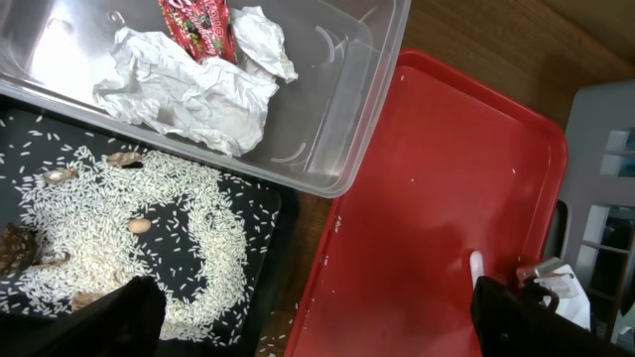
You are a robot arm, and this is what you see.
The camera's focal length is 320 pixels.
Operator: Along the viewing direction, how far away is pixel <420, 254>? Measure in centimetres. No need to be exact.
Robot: 38 centimetres
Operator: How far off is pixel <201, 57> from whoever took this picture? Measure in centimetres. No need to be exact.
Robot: 27 centimetres
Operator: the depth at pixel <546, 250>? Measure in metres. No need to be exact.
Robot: 0.42 metres
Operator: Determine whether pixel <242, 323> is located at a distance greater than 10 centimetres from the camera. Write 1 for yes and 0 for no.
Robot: 1
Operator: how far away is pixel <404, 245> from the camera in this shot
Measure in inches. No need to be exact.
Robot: 15 inches
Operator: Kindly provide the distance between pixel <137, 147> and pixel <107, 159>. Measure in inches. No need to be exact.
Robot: 1 inch
